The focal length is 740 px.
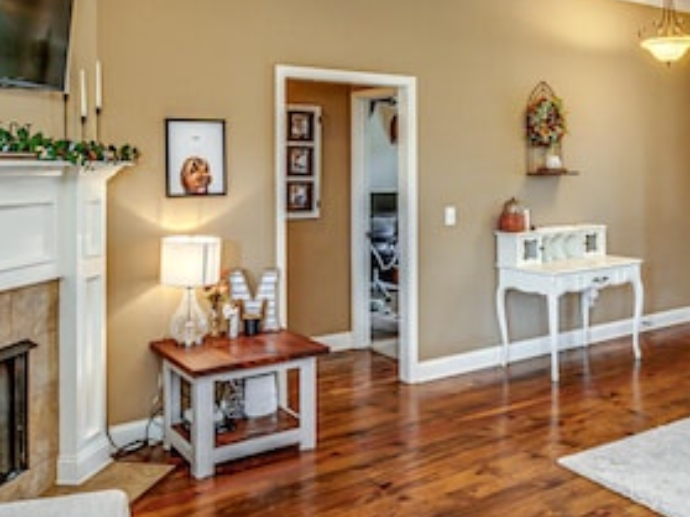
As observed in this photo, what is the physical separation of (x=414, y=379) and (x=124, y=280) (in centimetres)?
208

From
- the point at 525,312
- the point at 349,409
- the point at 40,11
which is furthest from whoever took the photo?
the point at 525,312

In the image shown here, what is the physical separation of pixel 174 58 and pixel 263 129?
640 millimetres

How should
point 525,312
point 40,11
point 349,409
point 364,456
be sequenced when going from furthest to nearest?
point 525,312 → point 349,409 → point 364,456 → point 40,11

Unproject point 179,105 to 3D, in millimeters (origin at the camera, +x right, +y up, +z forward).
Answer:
(-885, 845, 4126)

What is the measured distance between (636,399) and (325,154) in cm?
301

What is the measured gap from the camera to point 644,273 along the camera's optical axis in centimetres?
640

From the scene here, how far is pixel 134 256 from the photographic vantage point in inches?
161

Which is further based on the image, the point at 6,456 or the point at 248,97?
the point at 248,97

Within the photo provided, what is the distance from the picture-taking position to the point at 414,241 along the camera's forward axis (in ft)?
16.7

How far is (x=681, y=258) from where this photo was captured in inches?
262

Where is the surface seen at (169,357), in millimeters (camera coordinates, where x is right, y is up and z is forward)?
(-850, -478, 3866)

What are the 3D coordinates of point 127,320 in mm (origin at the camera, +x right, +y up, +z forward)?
(-1116, -309, 4089)

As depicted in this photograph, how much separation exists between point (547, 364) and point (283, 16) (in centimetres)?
315

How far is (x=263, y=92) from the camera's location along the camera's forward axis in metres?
4.40

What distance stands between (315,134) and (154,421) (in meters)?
2.69

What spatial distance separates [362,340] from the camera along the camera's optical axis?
6.16 metres

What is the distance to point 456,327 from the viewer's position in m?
5.35

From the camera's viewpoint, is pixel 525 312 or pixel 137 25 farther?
pixel 525 312

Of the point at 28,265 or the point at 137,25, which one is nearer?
the point at 28,265

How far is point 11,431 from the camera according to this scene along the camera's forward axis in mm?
3371

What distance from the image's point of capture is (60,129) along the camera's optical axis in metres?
3.68

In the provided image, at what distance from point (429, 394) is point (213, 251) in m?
1.83
